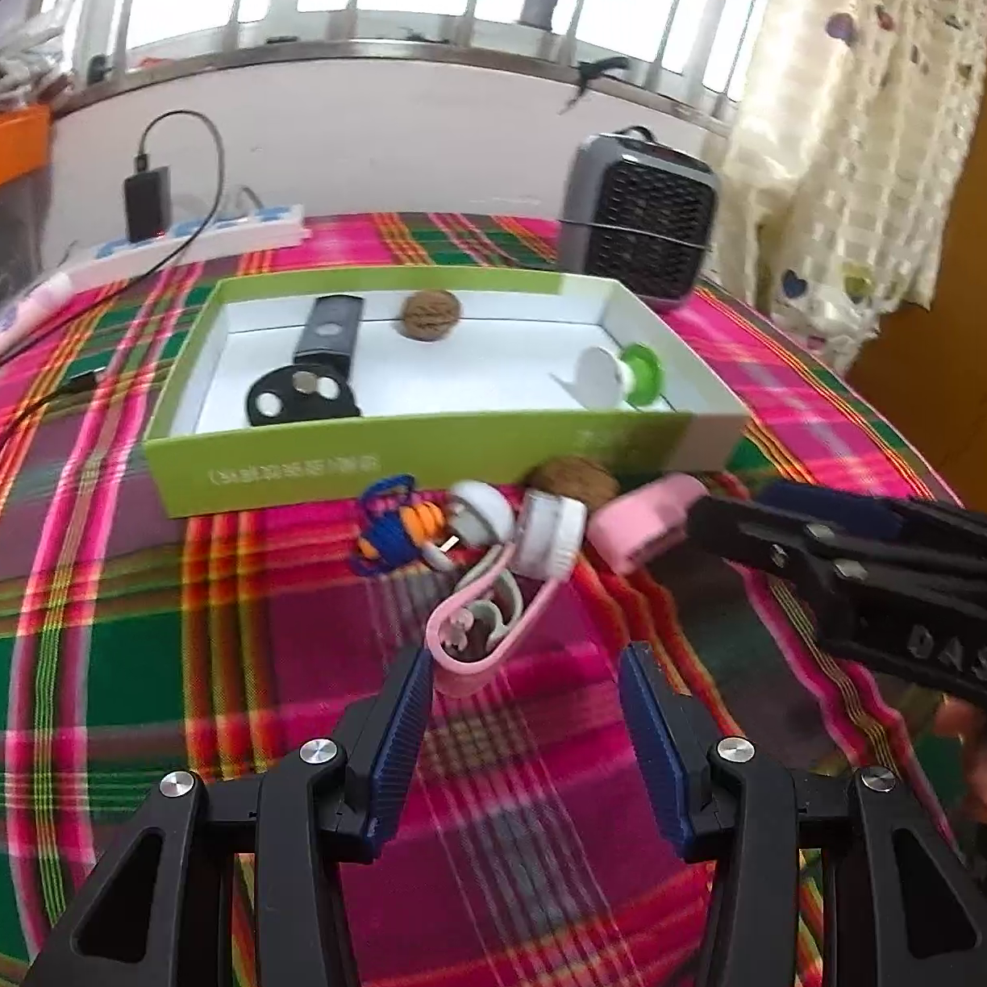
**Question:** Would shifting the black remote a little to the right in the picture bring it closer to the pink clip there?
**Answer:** Yes

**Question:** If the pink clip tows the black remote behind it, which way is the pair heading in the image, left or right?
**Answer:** Right

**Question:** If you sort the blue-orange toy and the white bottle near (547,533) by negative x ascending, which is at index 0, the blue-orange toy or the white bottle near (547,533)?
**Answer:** The white bottle

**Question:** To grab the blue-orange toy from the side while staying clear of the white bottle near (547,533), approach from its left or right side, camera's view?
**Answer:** Left

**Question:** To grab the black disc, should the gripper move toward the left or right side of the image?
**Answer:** Left

